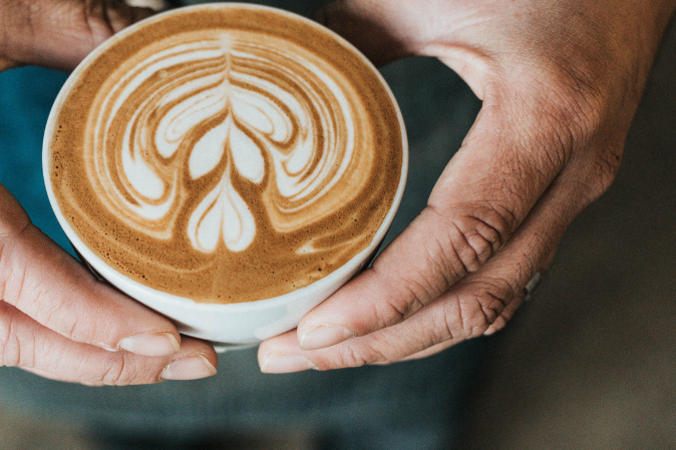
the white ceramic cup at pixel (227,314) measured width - 3.7 inches
